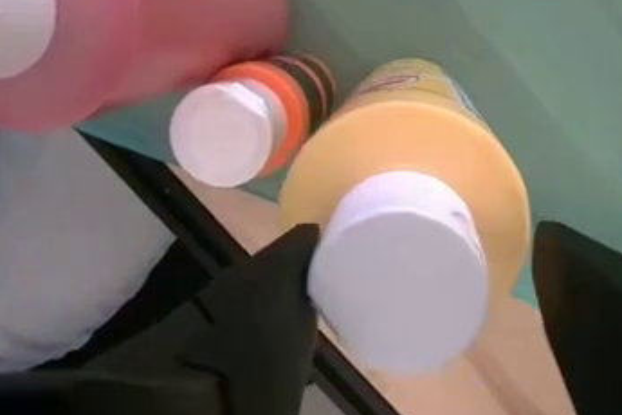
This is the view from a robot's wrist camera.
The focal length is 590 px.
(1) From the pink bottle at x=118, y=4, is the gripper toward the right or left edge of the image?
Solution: right
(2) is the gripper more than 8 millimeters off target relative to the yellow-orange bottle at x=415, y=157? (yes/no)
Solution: yes
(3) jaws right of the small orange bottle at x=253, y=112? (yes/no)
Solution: yes
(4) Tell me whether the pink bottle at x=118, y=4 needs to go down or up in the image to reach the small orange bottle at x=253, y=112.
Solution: down
